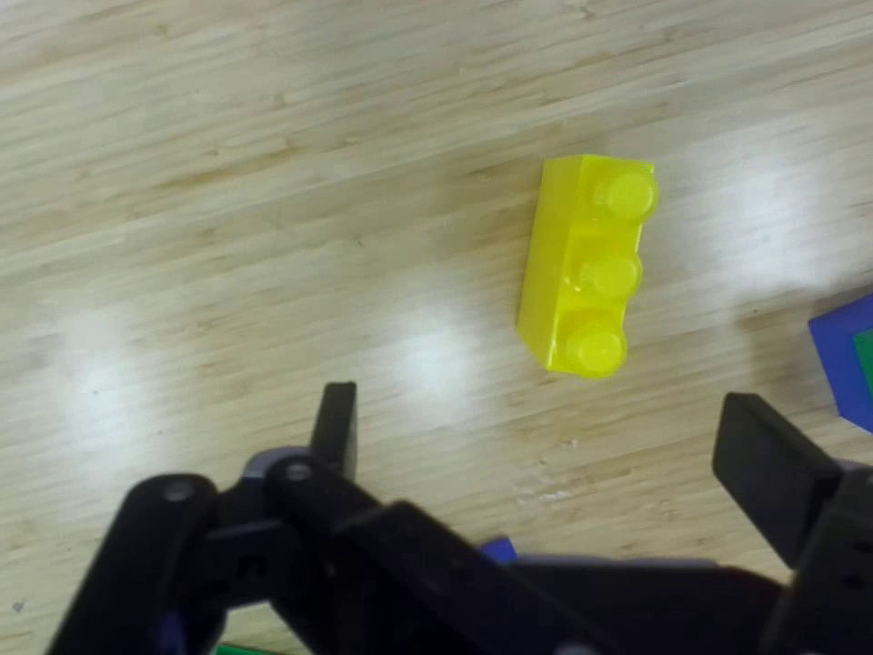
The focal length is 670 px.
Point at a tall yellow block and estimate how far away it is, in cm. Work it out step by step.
Location: (597, 192)
Edges: (568, 372), (604, 157)
Apparent span = √((604 − 568)² + (372 − 157)²) = 218 px
Actual span ≈ 9.2 cm
Depth = focal length × actual span / apparent span = 670 × 9.2 / 218 = 28.3 cm
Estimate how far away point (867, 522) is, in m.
0.098
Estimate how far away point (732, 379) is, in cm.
38.1
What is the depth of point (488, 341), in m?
0.376
